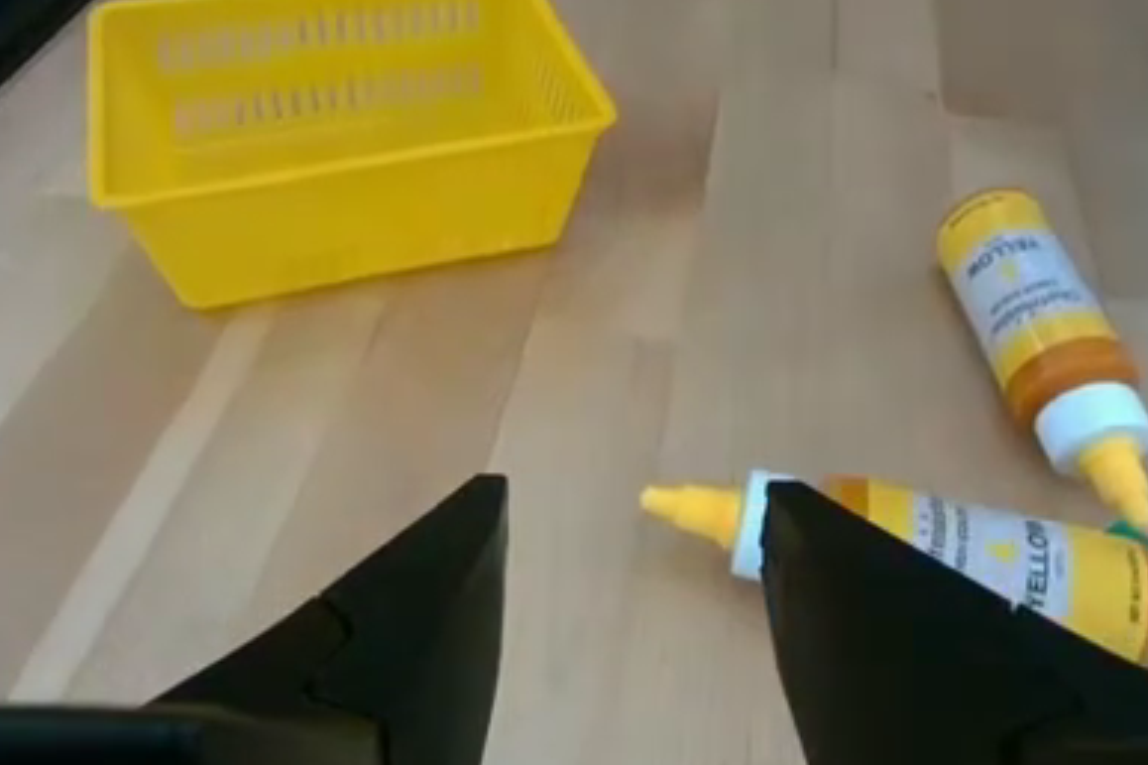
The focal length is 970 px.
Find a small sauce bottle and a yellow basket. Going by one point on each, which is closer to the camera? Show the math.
Small sauce bottle: pixel (1045, 331), depth ≈ 27.4 cm
Yellow basket: pixel (349, 120), depth ≈ 37.1 cm
Compare the depths: 27.4 < 37.1
Answer: small sauce bottle
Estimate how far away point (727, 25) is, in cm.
44.1
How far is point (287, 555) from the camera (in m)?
0.252
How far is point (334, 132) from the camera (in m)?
0.370
